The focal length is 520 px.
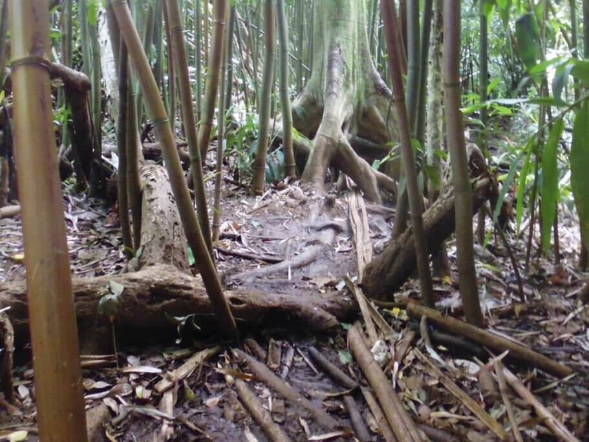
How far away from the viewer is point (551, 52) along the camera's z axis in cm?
278

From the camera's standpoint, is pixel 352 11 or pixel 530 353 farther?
pixel 352 11

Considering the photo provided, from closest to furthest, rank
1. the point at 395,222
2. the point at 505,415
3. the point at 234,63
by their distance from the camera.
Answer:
the point at 505,415 → the point at 395,222 → the point at 234,63

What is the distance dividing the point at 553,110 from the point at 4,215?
10.5ft

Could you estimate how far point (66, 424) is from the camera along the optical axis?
77cm

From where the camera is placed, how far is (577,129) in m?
1.29

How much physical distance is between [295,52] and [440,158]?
432cm

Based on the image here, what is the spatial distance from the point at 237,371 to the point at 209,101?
0.94 metres

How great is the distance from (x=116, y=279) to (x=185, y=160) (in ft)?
6.50

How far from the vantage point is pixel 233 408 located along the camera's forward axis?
1.43m

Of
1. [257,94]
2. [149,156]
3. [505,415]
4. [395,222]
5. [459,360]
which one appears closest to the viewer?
[505,415]

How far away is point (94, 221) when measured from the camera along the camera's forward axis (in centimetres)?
306

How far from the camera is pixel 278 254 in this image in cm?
278

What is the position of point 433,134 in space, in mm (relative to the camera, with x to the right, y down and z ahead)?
(569, -352, 2129)

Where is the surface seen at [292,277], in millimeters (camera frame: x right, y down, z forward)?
(-9, 263, 2398)

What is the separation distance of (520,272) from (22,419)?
76.9 inches

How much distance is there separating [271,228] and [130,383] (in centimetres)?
172

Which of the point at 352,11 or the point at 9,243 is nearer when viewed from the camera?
the point at 9,243

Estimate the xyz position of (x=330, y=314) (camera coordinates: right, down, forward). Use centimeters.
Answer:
(12, 33, 182)

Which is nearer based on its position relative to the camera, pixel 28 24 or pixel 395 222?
pixel 28 24

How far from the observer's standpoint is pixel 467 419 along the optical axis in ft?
4.32

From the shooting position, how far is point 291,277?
2.39 m

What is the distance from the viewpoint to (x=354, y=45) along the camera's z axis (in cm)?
420
